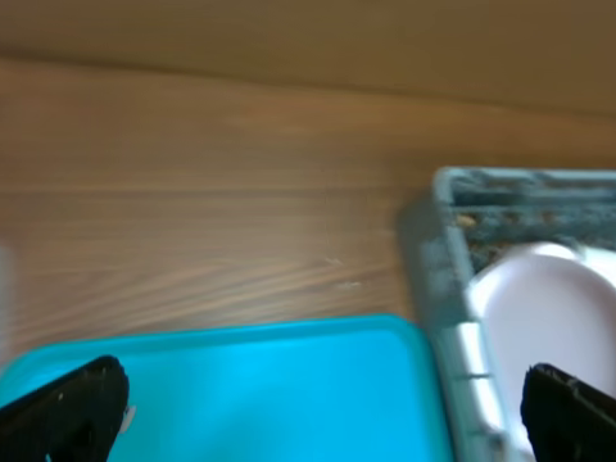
Input: Estimate the distance from the camera to the surface at (499, 30).
1) 0.53 m
2) 0.29 m
3) 0.16 m
4) 0.09 m
Output: 1
Input: how far past the surface at (549, 417) is the surface at (158, 139), depth-wise
1) 0.23 m
2) 0.41 m
Output: 2
Input: How much distance lies between the surface at (125, 132) and the surface at (370, 268), point to point?
1) 0.23 m
2) 0.16 m
3) 0.33 m
Output: 3
Input: For this image, determine the depth of the surface at (370, 268).
1) 1.07 m
2) 0.50 m
3) 0.24 m
Output: 2
Input: Who's farther from the camera here, the surface at (125, 132) or the surface at (363, 128)?
1) the surface at (125, 132)
2) the surface at (363, 128)
Output: 2
Input: How far from the surface at (363, 128) is the surface at (549, 417)?
1) 1.37 m
2) 0.86 m
3) 0.53 m
4) 0.33 m
Output: 3
Input: Could you estimate how far the surface at (170, 85) is from the camera?
1) 0.52 m
2) 0.30 m
Output: 1
